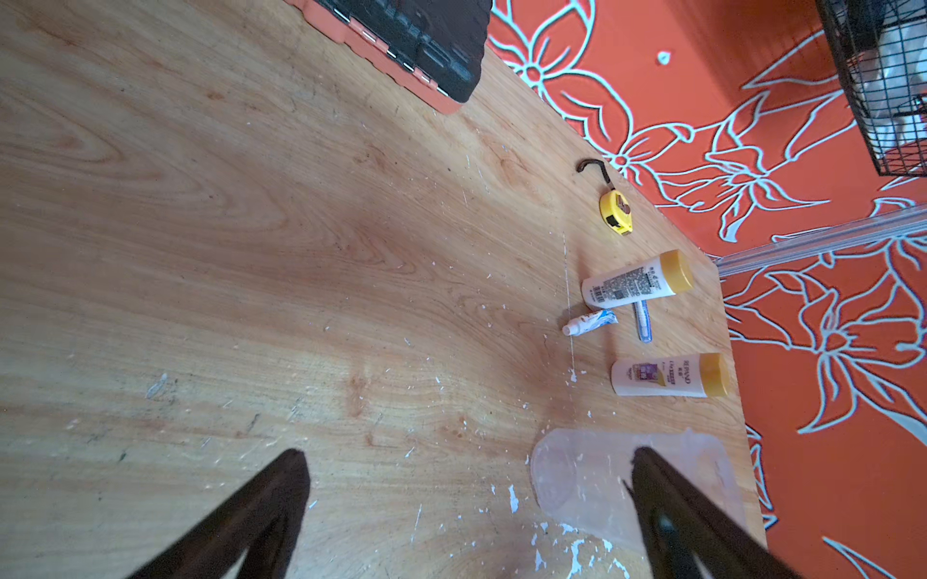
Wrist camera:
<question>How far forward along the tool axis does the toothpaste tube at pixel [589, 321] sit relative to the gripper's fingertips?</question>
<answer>Moving straight along its axis, the tool tip reaches the level of the toothpaste tube at pixel [589, 321] after 259 millimeters.</answer>
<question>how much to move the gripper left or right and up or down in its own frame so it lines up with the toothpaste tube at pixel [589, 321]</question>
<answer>To line the gripper up with the toothpaste tube at pixel [589, 321] in its own frame, it should move 142 millimeters to the right and 126 millimeters down.</answer>
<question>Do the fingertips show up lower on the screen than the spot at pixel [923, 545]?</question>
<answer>No.</answer>
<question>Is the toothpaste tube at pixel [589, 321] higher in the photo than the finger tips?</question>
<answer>Yes.</answer>
